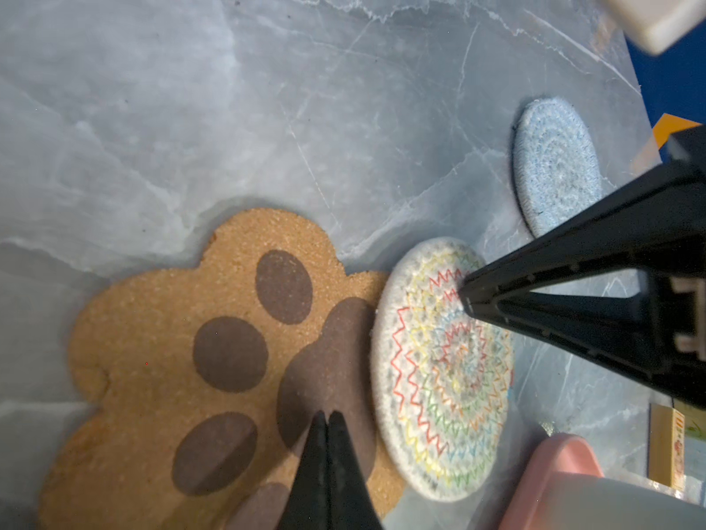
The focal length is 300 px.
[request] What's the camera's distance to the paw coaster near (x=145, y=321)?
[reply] Somewhere near 7.8 centimeters.
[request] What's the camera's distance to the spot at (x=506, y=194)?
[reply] Somewhere near 19.0 centimeters.
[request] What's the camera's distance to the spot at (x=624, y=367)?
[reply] Somewhere near 11.6 centimeters.
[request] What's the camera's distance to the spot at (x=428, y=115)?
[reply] Somewhere near 15.7 centimeters.
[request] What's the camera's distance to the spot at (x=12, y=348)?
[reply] Somewhere near 6.7 centimeters.
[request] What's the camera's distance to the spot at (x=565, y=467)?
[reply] Somewhere near 20.0 centimeters.
